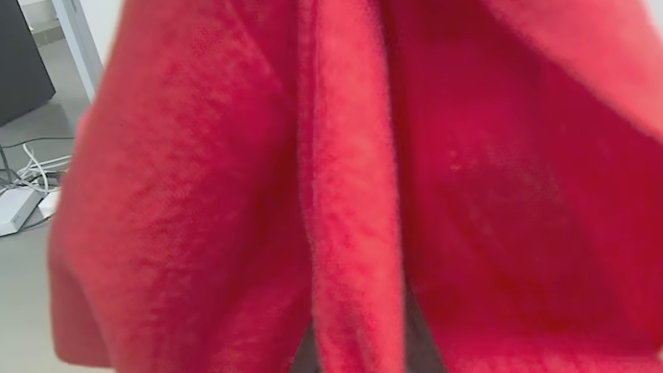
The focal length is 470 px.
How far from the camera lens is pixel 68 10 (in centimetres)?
79.1

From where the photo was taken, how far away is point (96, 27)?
78.5 cm

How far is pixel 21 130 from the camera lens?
176.4 cm

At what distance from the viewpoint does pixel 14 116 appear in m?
1.89

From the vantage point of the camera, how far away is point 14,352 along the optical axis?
804mm

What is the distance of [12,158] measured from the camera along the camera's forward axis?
1532 mm
